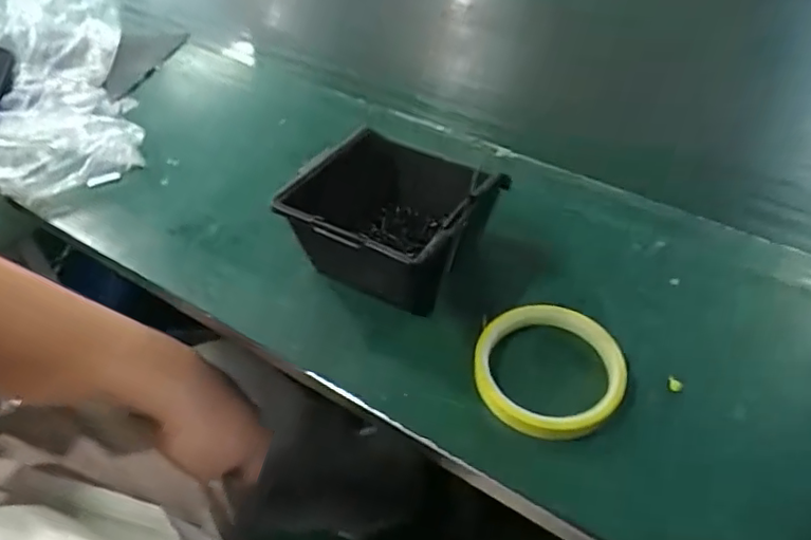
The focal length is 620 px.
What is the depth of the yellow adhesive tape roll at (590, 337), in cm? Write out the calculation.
Endpoints: (473, 371), (628, 371)
Physical span ≈ 9.4 cm
Apparent span = 628 - 473 = 155 px
Distance from the camera = focal length × physical span / apparent span = 620 × 9.4 / 155 = 37.6 cm
